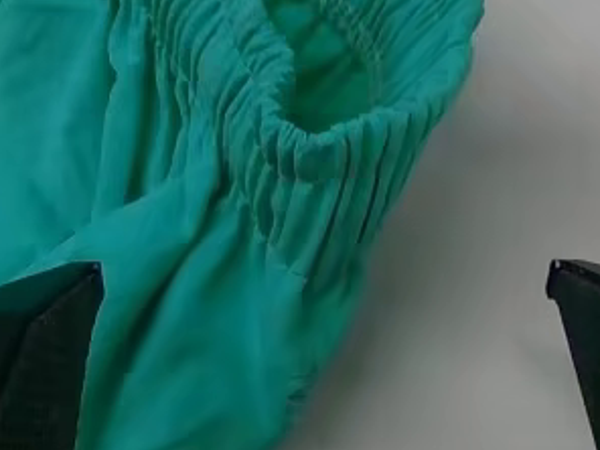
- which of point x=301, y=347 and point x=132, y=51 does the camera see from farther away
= point x=132, y=51
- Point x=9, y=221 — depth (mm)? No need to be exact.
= 160
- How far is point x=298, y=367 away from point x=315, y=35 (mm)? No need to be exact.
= 62
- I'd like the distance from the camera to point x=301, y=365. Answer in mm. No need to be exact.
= 128
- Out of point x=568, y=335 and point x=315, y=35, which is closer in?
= point x=568, y=335
